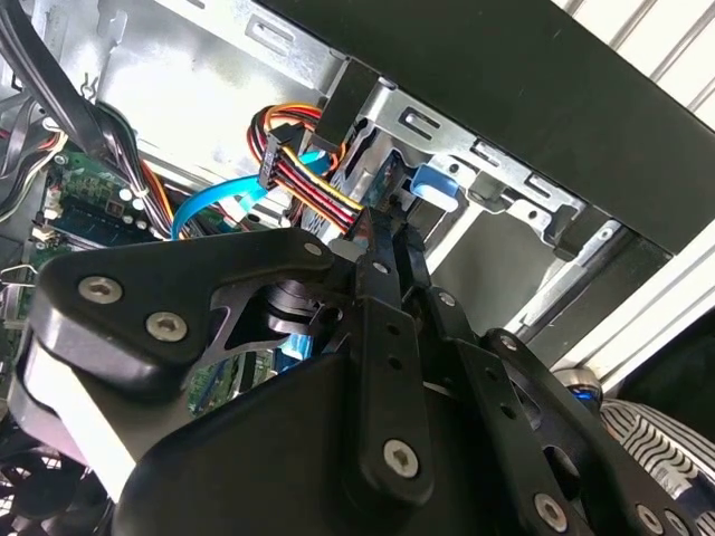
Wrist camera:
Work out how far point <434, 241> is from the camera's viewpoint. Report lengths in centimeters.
17.0 cm
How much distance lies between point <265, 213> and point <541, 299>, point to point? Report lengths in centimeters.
20.8 cm
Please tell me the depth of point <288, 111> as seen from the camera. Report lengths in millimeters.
160 mm
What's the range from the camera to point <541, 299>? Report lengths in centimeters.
17.0 cm
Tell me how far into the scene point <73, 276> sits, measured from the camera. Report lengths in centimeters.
7.0 cm
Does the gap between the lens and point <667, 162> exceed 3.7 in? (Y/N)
Y
